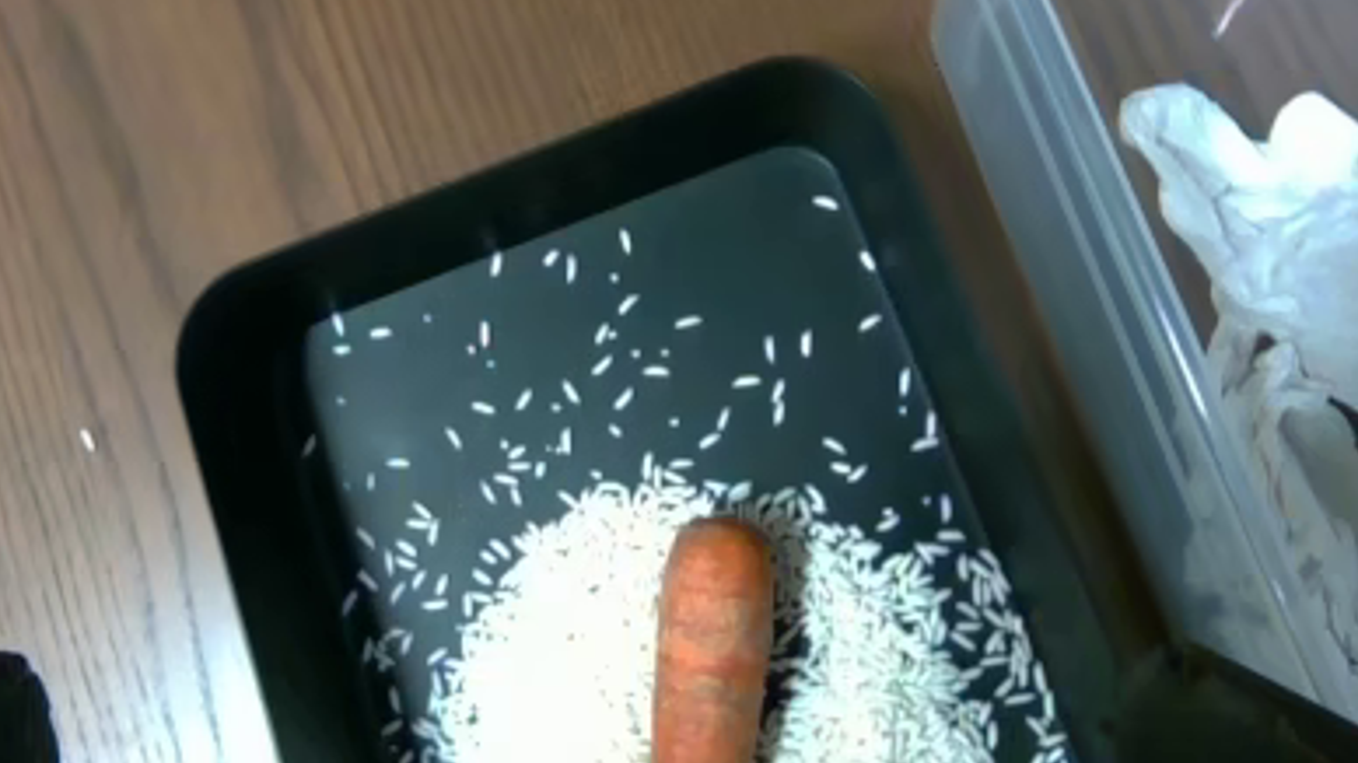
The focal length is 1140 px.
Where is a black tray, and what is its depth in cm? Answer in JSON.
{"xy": [323, 400], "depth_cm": 31.8}
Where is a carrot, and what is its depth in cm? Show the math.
Location: (719, 603)
Opposite edges: (657, 725), (759, 734)
Size in pixels = sqrt((759 - 657)**2 + (734 - 725)**2) = 102 px
Physical size ~ 2.4 cm
Distance from the camera = focal length * physical size / size in pixels = 1140 * 2.4 / 102 = 26.8 cm
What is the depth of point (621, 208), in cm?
31.3
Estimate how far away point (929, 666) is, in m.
0.283
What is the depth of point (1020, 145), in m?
0.253
